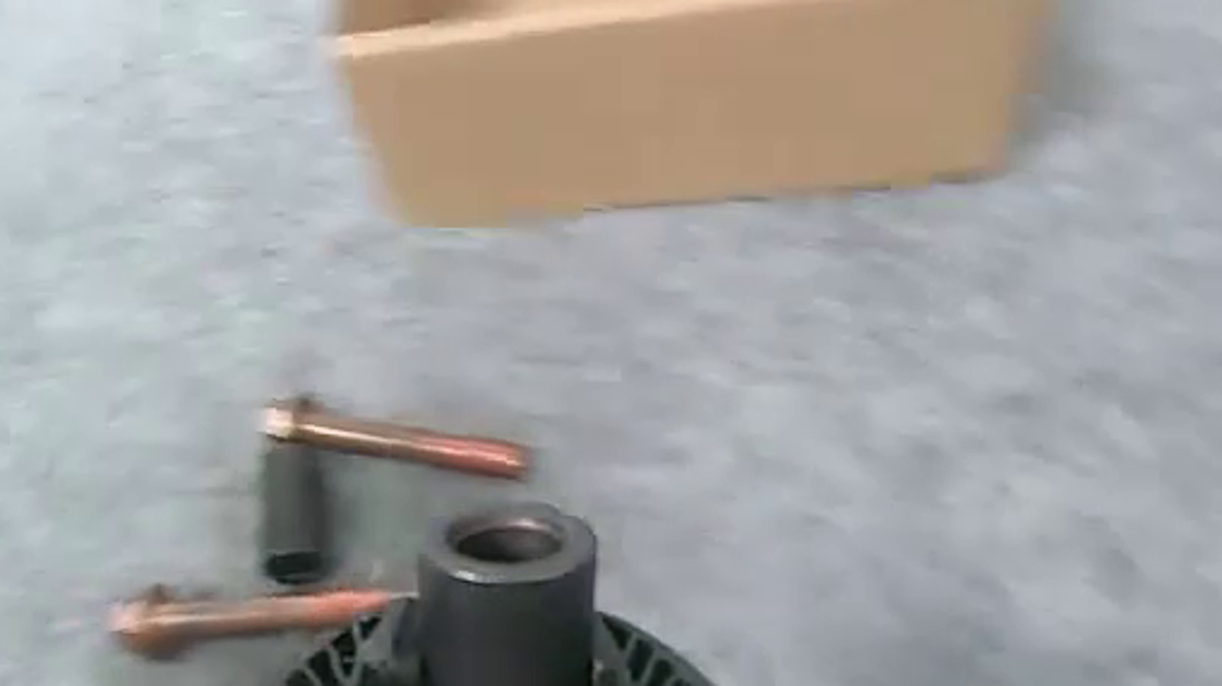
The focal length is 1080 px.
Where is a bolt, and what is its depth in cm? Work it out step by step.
Position in the image: (291, 420)
Endpoints: (265, 414), (527, 461)
Apparent size = √((527 - 265)² + (461 - 414)²) = 266 px
Physical size ≈ 7.5 cm
Depth = focal length · physical size / apparent size = 1080 · 7.5 / 266 = 30.5 cm
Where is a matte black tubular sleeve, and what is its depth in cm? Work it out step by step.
Position in the image: (291, 528)
Endpoints: (295, 444), (295, 584)
Apparent size = 584 - 444 = 140 px
Physical size ≈ 3.8 cm
Depth = focal length · physical size / apparent size = 1080 · 3.8 / 140 = 29.3 cm
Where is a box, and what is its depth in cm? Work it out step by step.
Position in the image: (558, 49)
Endpoints: (337, 53), (1033, 53)
Apparent size = 1033 - 337 = 696 px
Physical size ≈ 18.6 cm
Depth = focal length · physical size / apparent size = 1080 · 18.6 / 696 = 28.9 cm
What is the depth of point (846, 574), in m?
0.259
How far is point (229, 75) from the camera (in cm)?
42.3
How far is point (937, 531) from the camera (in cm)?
26.0
